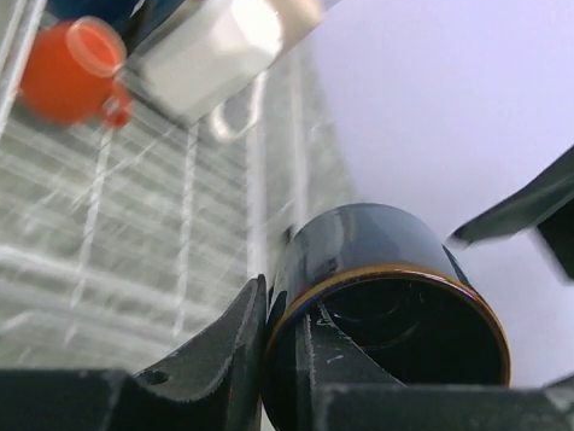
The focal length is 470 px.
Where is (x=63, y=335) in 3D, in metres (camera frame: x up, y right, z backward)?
(-0.086, -0.161, -0.340)

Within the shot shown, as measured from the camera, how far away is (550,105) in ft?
2.284

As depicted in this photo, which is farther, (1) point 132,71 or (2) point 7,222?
(1) point 132,71

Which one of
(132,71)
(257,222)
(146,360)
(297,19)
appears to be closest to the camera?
(146,360)

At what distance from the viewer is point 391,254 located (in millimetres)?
121

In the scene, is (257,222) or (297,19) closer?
(297,19)

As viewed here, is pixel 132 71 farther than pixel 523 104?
No

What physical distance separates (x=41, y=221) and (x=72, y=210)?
0.029 meters

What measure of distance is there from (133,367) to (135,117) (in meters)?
0.243

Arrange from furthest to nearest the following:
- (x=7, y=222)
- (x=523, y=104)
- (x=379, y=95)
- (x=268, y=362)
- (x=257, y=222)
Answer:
(x=379, y=95)
(x=523, y=104)
(x=257, y=222)
(x=7, y=222)
(x=268, y=362)

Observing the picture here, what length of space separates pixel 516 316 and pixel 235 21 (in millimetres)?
605

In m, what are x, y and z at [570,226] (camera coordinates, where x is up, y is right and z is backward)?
(-0.006, 0.162, -0.262)

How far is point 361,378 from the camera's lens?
7.6 cm

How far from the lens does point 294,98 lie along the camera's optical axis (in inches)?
30.89

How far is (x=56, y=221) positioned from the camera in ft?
1.209

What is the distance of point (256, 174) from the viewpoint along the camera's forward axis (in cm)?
60.7

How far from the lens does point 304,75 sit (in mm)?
848

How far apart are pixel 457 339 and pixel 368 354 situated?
1.36 inches

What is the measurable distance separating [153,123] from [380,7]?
0.542m

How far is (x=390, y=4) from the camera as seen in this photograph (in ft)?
2.752

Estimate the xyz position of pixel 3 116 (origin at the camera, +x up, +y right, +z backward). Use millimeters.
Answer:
(50, -144, -245)

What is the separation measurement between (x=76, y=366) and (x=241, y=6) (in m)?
0.308

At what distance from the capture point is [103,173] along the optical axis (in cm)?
42.1
